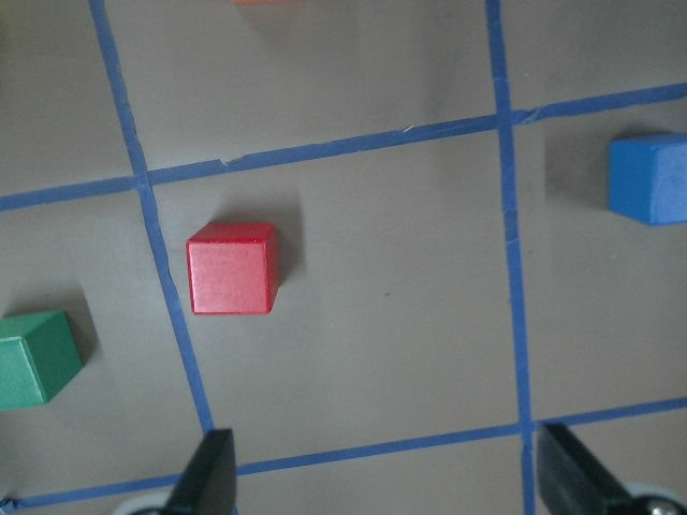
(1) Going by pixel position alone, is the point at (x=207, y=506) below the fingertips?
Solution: Yes.
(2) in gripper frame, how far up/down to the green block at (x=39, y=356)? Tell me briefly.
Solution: Move the gripper 2.6 centimetres down.
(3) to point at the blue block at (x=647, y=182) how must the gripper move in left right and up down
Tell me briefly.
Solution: 16.9 centimetres right and 8.7 centimetres up, roughly.
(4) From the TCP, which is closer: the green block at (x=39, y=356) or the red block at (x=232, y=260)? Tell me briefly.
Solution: The red block, it's closer.
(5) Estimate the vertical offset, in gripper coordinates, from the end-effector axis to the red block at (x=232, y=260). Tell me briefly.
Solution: The gripper should go 4.0 centimetres up.
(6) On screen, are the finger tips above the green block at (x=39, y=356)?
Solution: No.
